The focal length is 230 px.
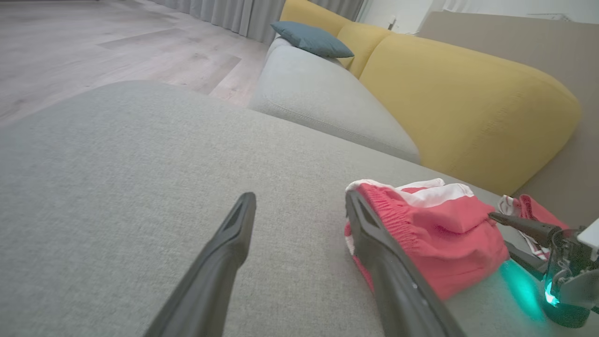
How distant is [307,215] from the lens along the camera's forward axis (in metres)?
0.24

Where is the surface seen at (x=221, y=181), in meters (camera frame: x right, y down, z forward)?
(-0.081, 0.003, 0.238)

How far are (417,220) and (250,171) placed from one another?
178 mm

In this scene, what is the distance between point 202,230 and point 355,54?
6.231 ft

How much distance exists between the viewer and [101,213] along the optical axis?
17.3cm

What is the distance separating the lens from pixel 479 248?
8.62 inches

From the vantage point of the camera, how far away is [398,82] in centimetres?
106.2

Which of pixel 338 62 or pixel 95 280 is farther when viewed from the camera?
pixel 338 62

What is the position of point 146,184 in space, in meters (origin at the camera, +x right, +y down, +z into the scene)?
(-0.140, 0.005, 0.206)

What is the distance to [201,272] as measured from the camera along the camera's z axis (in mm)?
64

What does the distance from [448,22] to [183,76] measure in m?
1.63

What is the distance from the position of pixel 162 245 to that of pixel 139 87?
0.32 meters

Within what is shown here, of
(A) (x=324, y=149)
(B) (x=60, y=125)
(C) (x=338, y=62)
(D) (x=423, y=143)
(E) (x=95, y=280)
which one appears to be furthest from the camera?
(C) (x=338, y=62)

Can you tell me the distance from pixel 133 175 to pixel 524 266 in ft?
1.52

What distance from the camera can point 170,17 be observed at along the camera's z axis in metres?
2.52

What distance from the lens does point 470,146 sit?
64.7cm

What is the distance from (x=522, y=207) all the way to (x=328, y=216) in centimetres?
40.8

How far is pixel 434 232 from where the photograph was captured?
0.720 ft

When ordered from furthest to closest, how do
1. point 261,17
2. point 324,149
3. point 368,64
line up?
1. point 261,17
2. point 368,64
3. point 324,149

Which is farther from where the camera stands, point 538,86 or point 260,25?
point 260,25

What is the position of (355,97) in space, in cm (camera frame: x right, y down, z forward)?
(21.4, -31.1, 86.8)

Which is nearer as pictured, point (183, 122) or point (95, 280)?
point (95, 280)

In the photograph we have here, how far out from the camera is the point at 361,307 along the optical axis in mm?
189
